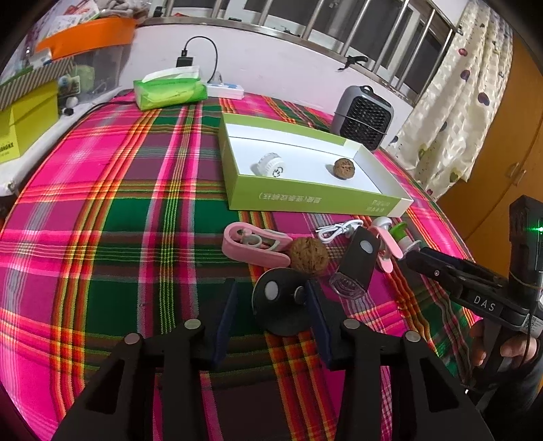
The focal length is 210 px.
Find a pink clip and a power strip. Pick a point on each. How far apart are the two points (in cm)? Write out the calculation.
Pink clip: at (253, 246), depth: about 13.7 cm
Power strip: at (226, 90), depth: about 39.2 cm
Offset across the image: about 34.4 cm
Depth offset = 39.2 - 13.7 = 25.5 cm
Distance = sqrt(offset across the image^2 + depth offset^2) = sqrt(34.4^2 + 25.5^2) = 42.8 cm
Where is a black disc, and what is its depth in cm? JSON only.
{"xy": [282, 305], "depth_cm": 11.1}
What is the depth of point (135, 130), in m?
0.216
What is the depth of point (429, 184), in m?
0.716
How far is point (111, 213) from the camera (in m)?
0.131
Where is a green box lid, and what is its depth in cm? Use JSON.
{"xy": [305, 204], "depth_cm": 18.6}
